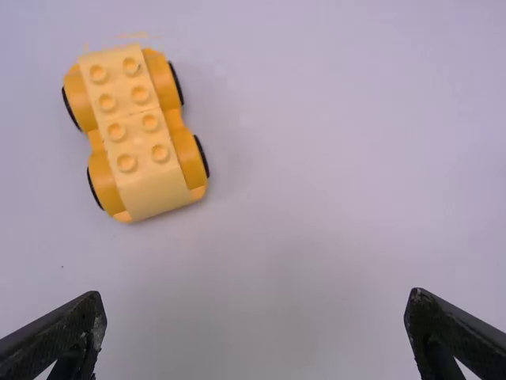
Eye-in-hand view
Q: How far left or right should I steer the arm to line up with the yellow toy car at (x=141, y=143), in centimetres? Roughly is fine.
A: 6 centimetres left, roughly.
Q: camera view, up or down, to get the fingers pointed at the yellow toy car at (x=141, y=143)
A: Shift up, then it points at the yellow toy car at (x=141, y=143).
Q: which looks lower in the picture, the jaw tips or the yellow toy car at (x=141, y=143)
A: The jaw tips are lower in the picture.
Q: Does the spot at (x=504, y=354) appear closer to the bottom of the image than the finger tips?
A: Yes.
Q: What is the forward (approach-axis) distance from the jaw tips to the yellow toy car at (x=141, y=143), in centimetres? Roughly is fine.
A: Something like 8 centimetres.
